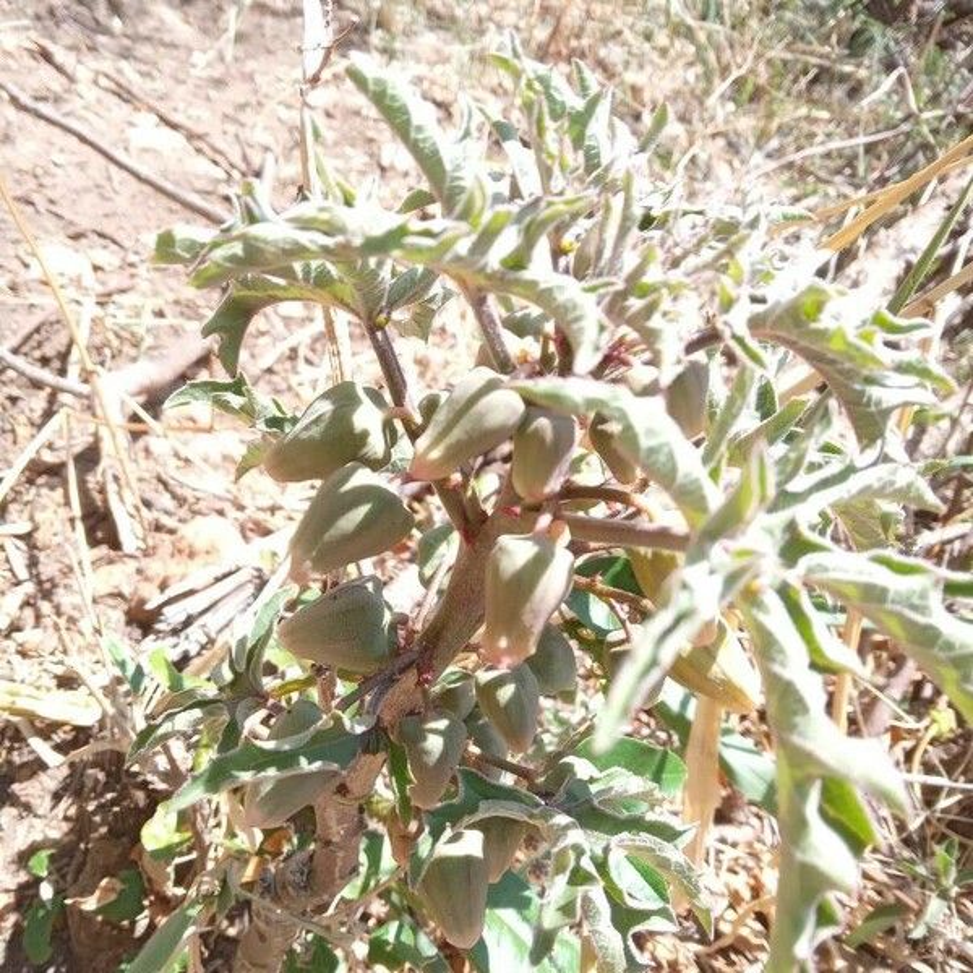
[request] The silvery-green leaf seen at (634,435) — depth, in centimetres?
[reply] It's 33.0 cm away.
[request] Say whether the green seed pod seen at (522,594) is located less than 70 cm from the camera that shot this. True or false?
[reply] True.
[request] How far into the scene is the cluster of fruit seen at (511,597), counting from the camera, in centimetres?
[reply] Roughly 37.0 cm from the viewpoint.
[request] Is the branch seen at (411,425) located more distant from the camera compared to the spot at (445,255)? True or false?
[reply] True.
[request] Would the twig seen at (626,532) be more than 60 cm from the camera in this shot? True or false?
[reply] False.
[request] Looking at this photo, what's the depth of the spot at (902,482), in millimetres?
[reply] It's roughly 361 mm from the lens.
